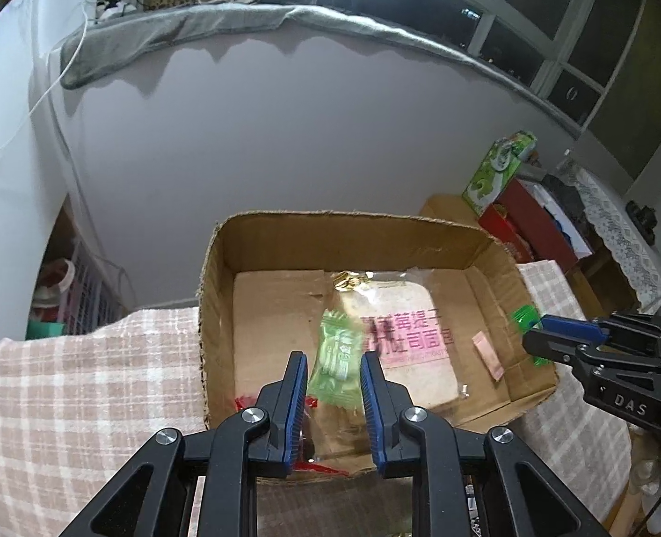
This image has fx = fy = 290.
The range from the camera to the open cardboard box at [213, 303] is 0.17 m.
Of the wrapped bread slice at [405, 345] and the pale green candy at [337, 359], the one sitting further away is the wrapped bread slice.
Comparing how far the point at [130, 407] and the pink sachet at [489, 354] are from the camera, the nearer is the point at [130, 407].
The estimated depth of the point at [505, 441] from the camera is 0.06 m.
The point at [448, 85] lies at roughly 0.52 m from the camera.
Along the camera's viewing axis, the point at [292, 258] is 0.24 m out.
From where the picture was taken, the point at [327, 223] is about 0.22 m away.
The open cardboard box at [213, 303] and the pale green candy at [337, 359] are 0.09 m apart.
